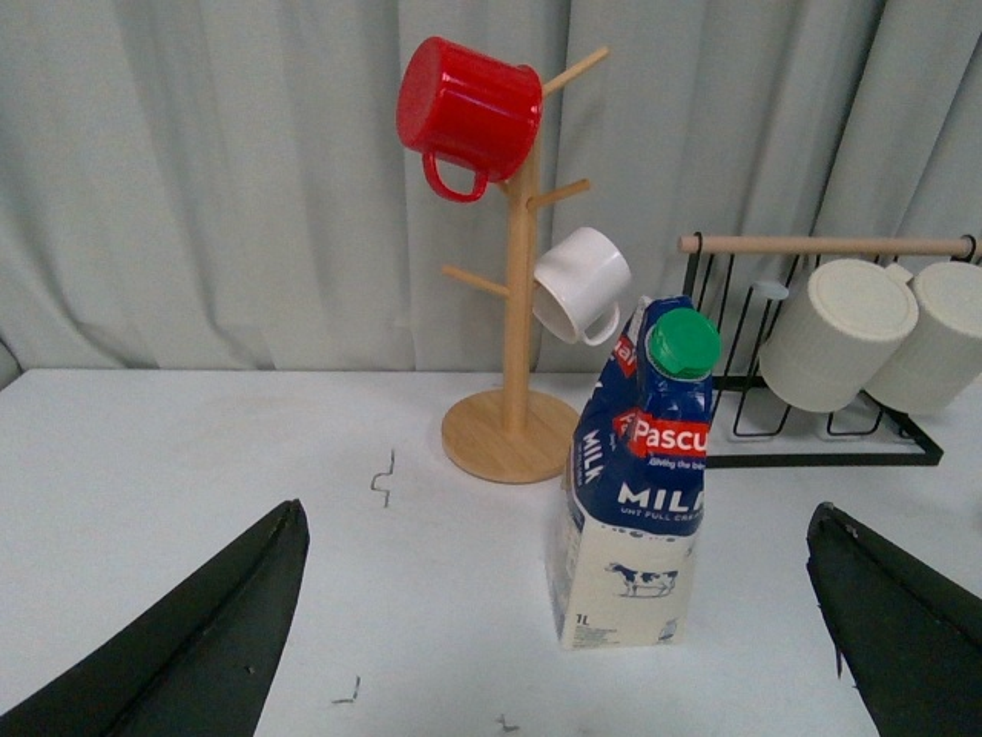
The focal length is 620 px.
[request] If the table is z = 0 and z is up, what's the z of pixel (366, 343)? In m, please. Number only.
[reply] 0.038
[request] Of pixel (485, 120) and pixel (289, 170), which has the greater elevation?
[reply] pixel (485, 120)
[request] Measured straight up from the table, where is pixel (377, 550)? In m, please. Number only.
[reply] 0.000
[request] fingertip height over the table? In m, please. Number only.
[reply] 0.258
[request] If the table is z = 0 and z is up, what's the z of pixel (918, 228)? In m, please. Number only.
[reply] 0.167
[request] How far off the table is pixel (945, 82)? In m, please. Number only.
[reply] 0.284
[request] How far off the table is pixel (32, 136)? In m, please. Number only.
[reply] 0.235
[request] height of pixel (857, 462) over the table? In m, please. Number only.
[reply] 0.000
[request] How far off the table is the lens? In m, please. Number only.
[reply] 0.329
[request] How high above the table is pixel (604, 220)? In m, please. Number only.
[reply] 0.171
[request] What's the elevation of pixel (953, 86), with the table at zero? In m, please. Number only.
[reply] 0.281
